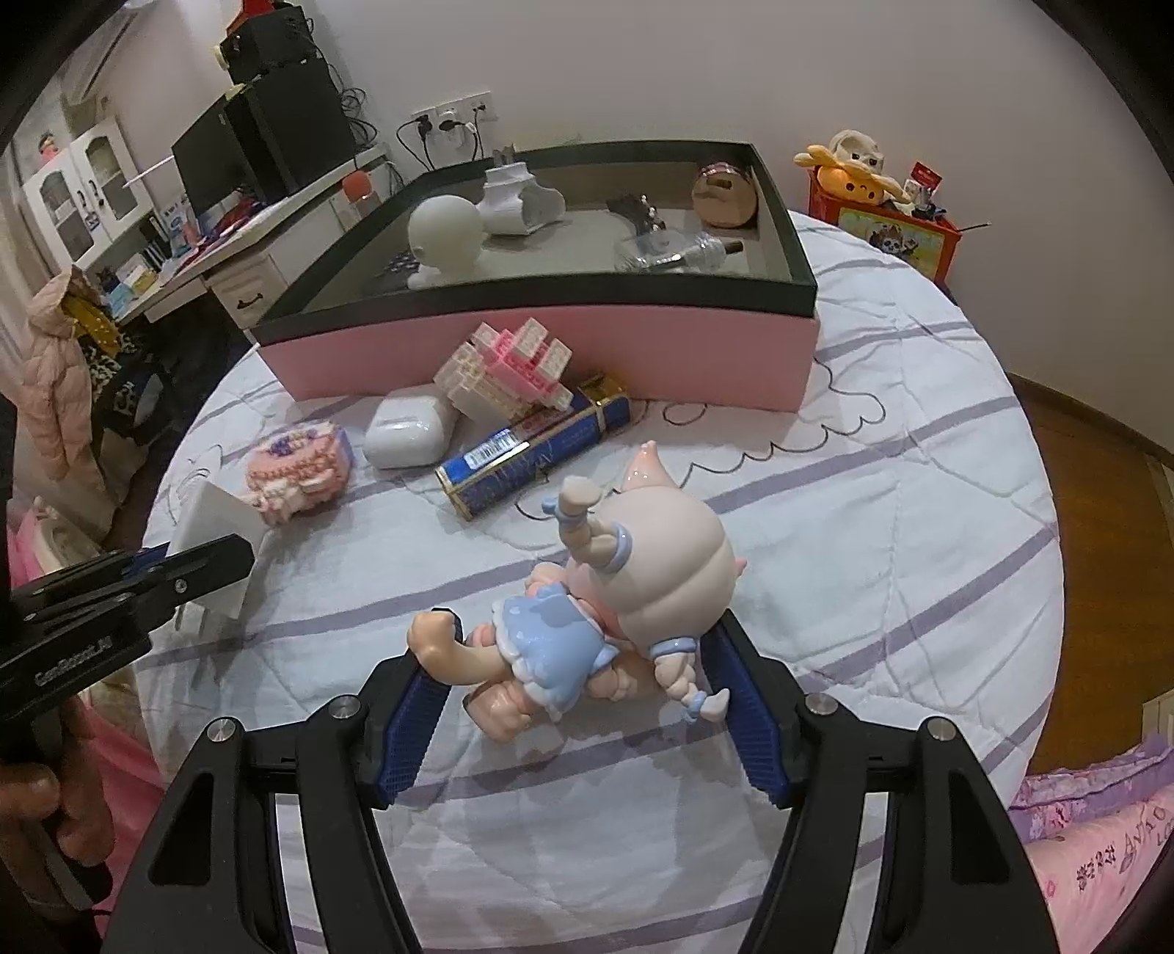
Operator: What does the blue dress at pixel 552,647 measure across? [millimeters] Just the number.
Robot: 26
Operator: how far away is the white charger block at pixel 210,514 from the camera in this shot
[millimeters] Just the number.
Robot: 139
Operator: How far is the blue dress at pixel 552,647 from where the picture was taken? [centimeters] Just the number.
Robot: 9.4
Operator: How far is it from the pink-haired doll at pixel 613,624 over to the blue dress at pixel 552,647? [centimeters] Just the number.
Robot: 1.5
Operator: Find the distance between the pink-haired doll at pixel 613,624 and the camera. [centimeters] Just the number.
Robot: 10.0
